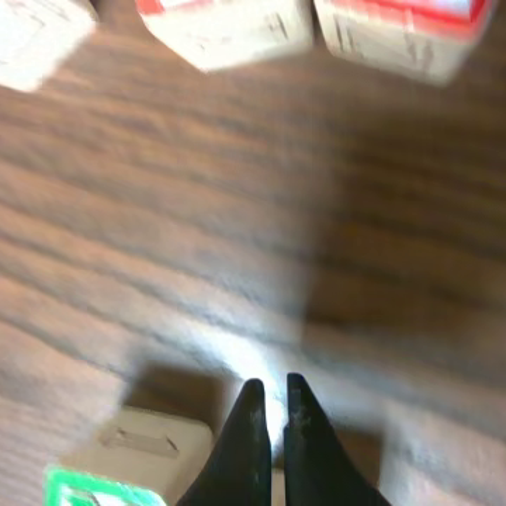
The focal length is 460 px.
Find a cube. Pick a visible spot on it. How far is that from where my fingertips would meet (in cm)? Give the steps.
Where the fingertips would meet: at (261, 418), depth ≈ 9.5 cm
Cube: at (236, 33), depth ≈ 9.6 cm
Ahead = object depth − fingertip depth = 9.6 − 9.5 = 0.1 cm
Right of the fingertips ≈ -0.5 cm
Down from the fingertips ≈ -8.1 cm
Distance = √(ahead² + right² + down²) = √(0.1² + (-0.5)² + (-8.1)²) = 8.1 cm
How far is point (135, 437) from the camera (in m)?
0.115
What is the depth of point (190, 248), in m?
0.121
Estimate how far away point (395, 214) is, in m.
0.109
